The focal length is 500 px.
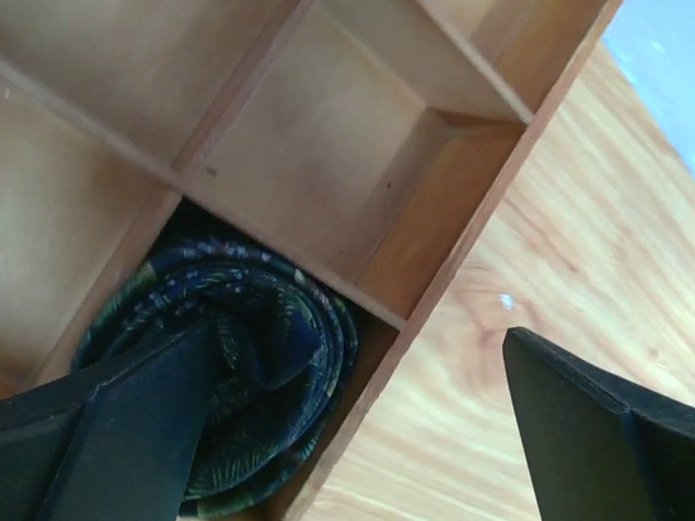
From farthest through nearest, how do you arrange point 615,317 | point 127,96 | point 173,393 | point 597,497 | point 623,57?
1. point 615,317
2. point 623,57
3. point 127,96
4. point 173,393
5. point 597,497

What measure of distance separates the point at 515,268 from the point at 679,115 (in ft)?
0.393

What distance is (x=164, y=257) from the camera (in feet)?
0.436

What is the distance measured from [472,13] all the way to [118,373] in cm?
18.5

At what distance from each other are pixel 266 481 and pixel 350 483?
92 millimetres

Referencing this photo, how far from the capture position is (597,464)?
88mm

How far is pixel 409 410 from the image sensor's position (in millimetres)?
234

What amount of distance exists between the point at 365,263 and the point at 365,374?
0.056m

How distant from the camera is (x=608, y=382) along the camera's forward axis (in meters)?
0.097

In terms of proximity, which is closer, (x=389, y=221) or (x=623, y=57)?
(x=389, y=221)

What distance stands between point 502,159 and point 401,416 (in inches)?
5.10

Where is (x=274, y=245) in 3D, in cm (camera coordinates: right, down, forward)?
(-2.1, -0.4, 14.3)

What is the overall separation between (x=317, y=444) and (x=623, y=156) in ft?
0.729

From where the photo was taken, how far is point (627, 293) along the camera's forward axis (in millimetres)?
285

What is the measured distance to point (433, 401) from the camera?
0.239 meters

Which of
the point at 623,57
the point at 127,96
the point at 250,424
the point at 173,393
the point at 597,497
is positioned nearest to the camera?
the point at 597,497

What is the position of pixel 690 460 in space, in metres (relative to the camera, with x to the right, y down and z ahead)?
(0.046, 0.027, 0.063)

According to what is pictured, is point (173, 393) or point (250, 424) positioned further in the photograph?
point (250, 424)

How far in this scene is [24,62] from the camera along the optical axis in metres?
0.147

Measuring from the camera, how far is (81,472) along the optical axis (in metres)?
0.080

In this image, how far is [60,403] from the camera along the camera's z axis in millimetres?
81

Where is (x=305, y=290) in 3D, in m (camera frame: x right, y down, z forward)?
(-0.012, 0.009, 0.146)

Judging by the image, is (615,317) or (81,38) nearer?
(81,38)
